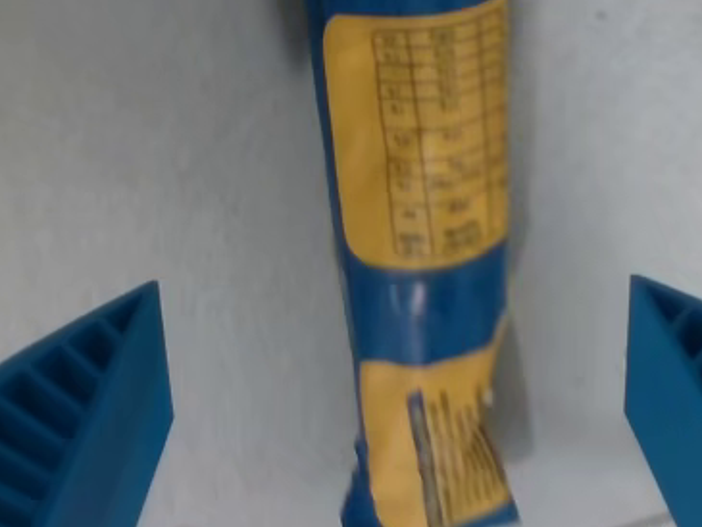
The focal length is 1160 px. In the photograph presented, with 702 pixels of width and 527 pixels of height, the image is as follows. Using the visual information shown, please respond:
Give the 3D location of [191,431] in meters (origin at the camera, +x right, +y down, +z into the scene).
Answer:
(-0.038, 0.040, 0.280)

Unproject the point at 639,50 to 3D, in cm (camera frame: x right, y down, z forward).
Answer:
(5.9, -4.4, 23.8)

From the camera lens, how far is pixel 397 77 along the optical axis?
210 mm

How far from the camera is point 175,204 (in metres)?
0.255

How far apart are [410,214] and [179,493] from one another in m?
0.108

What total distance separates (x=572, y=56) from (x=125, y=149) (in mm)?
95

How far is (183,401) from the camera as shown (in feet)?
0.906

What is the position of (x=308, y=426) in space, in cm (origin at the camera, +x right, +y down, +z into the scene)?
(-1.0, 3.9, 27.9)

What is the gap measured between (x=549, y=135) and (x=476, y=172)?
3.5 centimetres

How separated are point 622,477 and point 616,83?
3.99 inches

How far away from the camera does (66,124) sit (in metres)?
0.247

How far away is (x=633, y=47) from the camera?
238 millimetres

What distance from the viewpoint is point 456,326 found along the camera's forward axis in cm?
23.2

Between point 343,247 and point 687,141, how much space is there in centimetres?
7.7

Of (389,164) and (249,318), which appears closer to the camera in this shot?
(389,164)

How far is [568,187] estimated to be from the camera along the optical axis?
0.825 feet

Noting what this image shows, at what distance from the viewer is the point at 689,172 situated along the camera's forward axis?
0.819 ft

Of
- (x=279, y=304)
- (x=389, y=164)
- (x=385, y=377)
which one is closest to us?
(x=389, y=164)

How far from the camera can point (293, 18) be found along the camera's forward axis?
9.31 inches

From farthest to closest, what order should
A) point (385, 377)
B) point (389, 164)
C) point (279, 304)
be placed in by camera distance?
point (279, 304)
point (385, 377)
point (389, 164)

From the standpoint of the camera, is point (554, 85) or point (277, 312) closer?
point (554, 85)

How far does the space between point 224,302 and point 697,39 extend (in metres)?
0.117

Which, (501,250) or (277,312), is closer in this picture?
(501,250)
